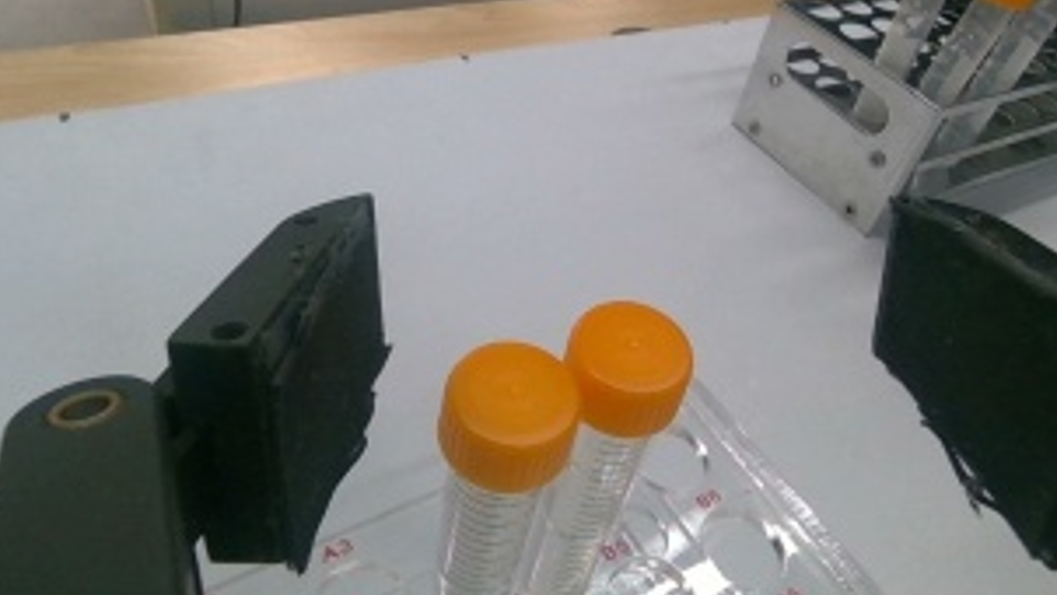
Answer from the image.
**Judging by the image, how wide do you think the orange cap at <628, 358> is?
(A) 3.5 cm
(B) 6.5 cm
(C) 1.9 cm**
(C)

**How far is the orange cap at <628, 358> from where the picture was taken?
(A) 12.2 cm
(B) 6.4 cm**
(A)

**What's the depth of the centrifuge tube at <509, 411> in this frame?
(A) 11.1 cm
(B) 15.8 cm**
(A)

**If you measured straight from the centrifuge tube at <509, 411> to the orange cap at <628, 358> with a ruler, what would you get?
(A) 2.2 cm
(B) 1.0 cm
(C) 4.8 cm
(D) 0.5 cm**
(A)

